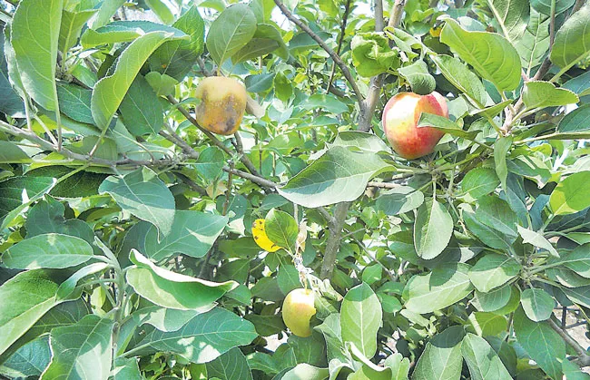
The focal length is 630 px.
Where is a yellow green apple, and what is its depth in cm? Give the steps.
Location: (299, 311)
Endpoints: (298, 336), (299, 288)
Apparent size = √((299 - 298)² + (336 - 288)²) = 48 px
True size ≈ 4.7 cm
Depth = focal length · true size / apparent size = 630 · 4.7 / 48 = 61.7 cm
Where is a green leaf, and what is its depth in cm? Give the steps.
Location: (200, 337)
Endpoints: (124, 354), (253, 327)
Apparent size = √((253 - 124)² + (354 - 327)²) = 132 px
True size ≈ 11.0 cm
Depth = focal length · true size / apparent size = 630 · 11.0 / 132 = 52.5 cm
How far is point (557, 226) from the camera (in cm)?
59.3
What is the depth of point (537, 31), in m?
0.55
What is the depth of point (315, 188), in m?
0.53
